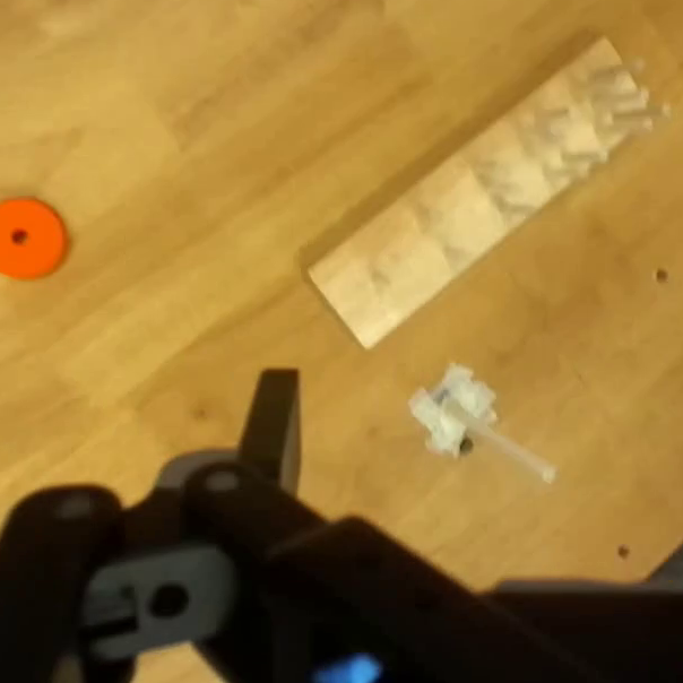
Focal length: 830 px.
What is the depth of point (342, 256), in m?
0.429
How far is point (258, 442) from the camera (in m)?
0.128
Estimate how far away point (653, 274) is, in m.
0.494
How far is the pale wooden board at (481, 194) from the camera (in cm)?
46.6
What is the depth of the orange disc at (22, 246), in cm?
38.9
